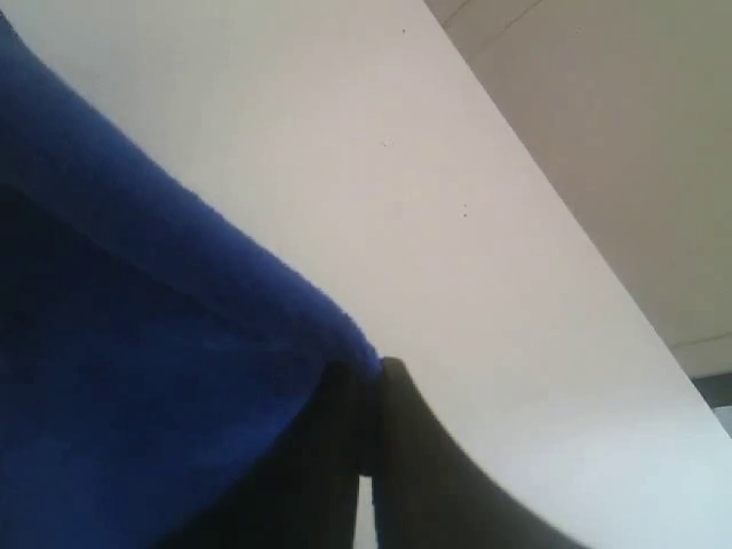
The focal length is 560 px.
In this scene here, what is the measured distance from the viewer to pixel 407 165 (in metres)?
0.311

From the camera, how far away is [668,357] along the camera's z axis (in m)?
0.390

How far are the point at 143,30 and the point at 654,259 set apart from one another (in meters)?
0.688

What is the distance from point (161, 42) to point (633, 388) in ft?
1.071

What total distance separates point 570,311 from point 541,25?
453mm

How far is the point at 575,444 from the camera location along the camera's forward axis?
0.995ft

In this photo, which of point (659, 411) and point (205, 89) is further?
point (659, 411)

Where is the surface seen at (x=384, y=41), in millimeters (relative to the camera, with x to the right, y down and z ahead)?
(12, -126, 341)

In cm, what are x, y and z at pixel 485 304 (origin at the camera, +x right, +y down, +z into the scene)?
(6.5, 2.9, 30.4)

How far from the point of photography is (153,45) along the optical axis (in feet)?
0.800

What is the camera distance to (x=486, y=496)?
2.75 inches

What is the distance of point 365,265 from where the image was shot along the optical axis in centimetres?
26.6

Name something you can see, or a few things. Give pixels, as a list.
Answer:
- blue towel (138,379)

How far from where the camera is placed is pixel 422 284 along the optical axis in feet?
0.928

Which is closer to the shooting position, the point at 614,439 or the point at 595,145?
the point at 614,439

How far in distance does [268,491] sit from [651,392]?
35.6 centimetres

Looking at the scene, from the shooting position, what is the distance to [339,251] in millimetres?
260

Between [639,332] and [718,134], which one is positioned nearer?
[639,332]
